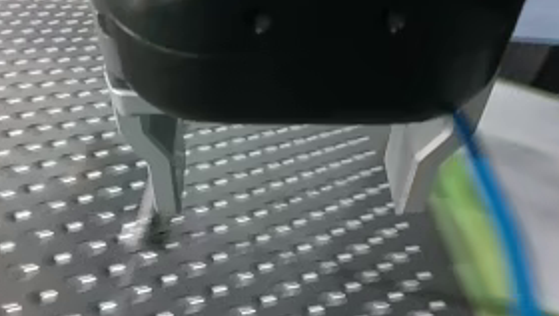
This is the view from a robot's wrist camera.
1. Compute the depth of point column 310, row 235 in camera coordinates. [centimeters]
I'd say 28.7 cm.
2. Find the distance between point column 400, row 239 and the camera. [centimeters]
31.0 cm or so.
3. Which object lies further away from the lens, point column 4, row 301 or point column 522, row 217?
I'd go with point column 522, row 217.
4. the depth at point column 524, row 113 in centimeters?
Approximately 62.0 cm.
